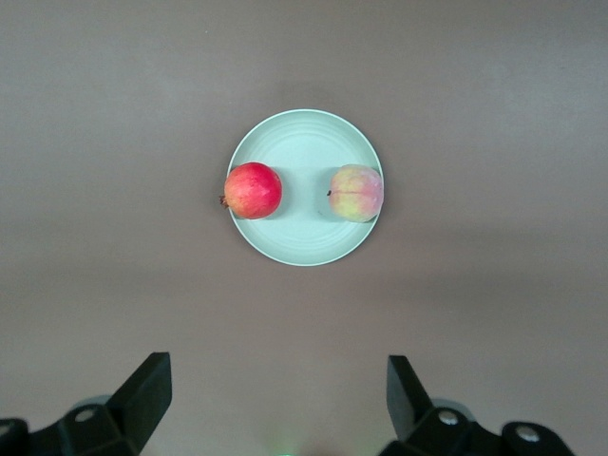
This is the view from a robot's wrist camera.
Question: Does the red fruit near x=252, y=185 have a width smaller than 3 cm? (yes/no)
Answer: no

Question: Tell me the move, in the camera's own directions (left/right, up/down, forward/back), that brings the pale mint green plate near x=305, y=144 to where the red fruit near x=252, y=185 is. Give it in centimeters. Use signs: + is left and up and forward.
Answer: [6.8, -6.6, -5.9]

